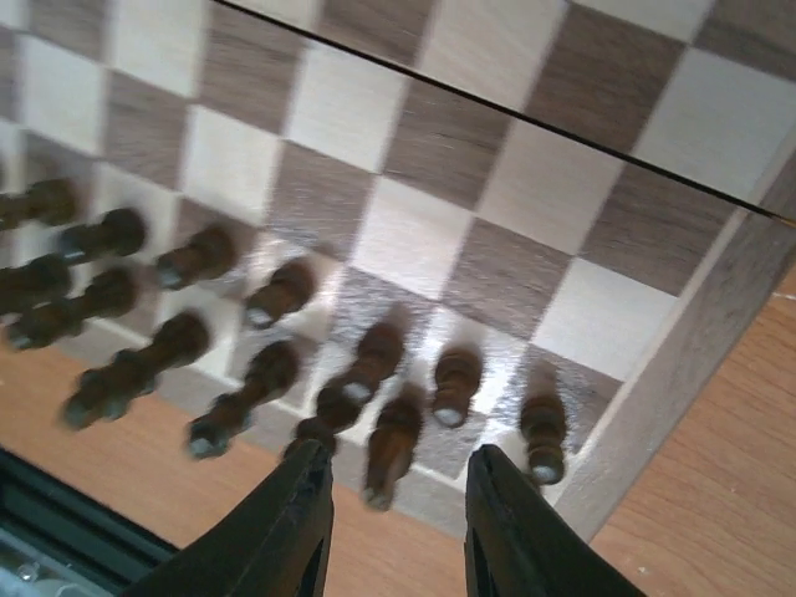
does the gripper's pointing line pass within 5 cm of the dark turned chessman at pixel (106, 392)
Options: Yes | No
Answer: No
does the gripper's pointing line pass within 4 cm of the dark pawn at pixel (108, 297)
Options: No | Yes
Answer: No
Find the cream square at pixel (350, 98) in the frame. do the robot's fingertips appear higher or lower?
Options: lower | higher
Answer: lower
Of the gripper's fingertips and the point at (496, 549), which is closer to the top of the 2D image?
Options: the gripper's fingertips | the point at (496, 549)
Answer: the gripper's fingertips
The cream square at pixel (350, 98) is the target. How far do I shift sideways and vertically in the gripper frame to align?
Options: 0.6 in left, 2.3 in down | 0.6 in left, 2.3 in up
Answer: 0.6 in left, 2.3 in up
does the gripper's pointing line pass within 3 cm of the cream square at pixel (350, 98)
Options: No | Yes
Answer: No
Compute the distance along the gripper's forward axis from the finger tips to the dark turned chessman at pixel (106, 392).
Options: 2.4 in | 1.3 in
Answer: 1.3 in
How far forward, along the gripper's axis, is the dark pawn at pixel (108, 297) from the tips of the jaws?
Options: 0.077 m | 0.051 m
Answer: 0.077 m
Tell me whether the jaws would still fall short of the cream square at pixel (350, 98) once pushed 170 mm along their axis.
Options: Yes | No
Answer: No
